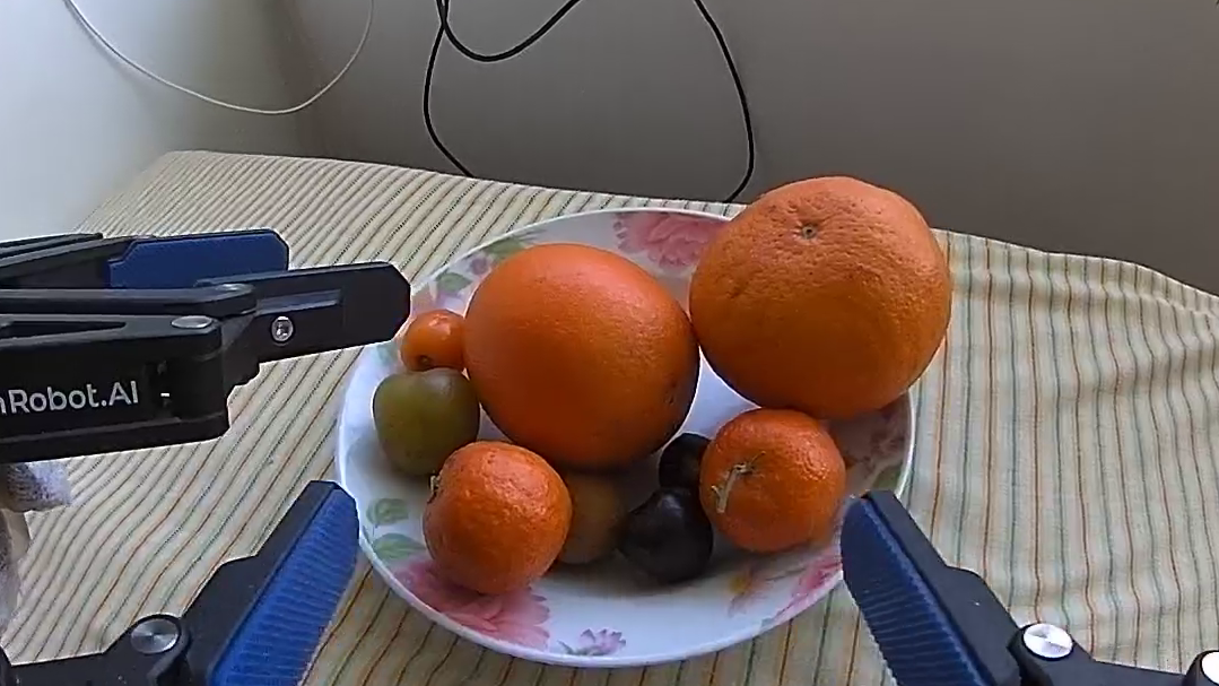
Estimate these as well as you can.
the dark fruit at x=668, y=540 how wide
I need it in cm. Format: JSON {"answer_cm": 2.3}
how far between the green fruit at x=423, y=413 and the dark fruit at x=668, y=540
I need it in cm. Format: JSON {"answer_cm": 7.7}
